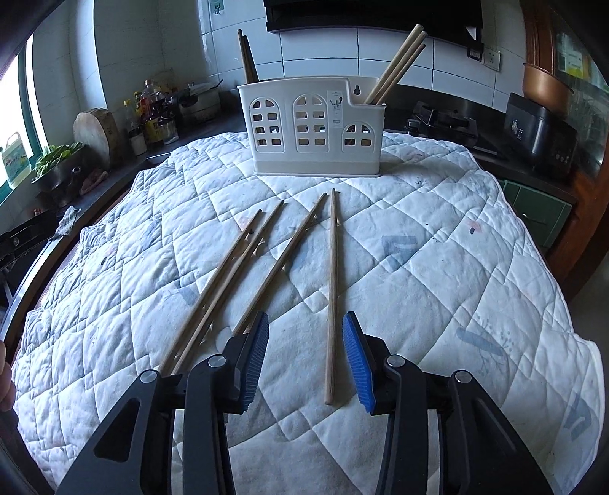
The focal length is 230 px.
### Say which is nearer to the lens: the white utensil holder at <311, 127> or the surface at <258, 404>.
surface at <258, 404>

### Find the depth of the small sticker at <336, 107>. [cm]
24.6

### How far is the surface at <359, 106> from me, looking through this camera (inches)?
9.5

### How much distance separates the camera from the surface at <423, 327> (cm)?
15.6

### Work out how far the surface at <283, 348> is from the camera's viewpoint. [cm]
15.5

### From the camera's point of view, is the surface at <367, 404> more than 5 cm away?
yep

